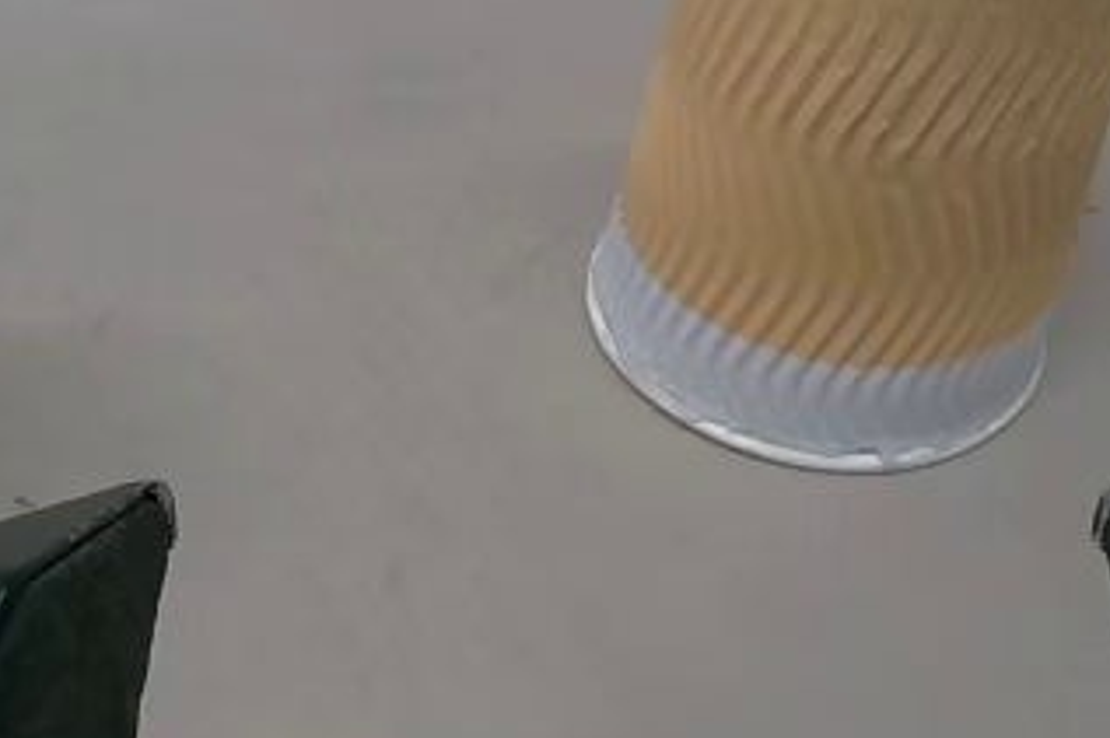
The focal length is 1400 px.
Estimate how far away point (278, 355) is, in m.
0.219
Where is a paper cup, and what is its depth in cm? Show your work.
Location: (824, 274)
Edge pixels: (669, 22), (1101, 142)
Size in pixels = √((1101 − 669)² + (142 − 22)²) = 448 px
Real size ≈ 5.9 cm
Depth = focal length × real size ÷ size in pixels = 1400 × 5.9 ÷ 448 = 18.4 cm
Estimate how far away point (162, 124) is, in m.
0.252
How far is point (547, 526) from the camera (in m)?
0.199
